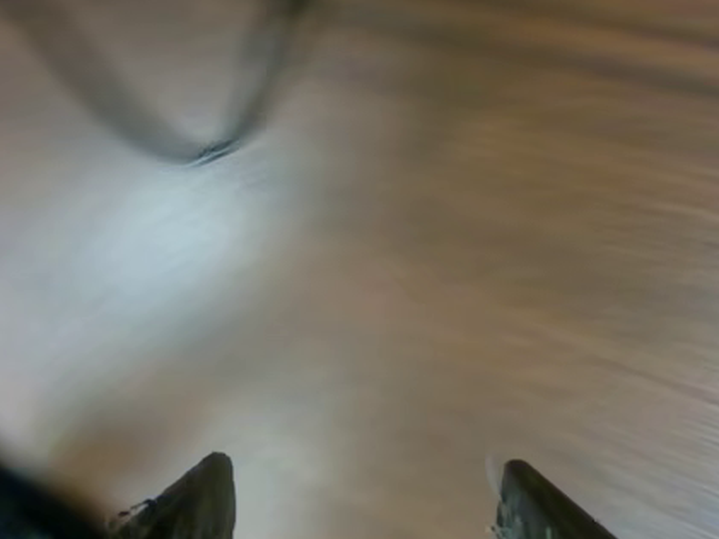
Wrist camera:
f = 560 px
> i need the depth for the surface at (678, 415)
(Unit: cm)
14.1 cm.
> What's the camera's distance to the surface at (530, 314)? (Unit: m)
0.150 m.
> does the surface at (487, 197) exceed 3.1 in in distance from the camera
Yes.
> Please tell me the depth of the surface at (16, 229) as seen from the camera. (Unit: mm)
257 mm.
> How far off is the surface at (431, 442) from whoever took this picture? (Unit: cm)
18.7 cm.
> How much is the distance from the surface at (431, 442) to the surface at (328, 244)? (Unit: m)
0.076 m.
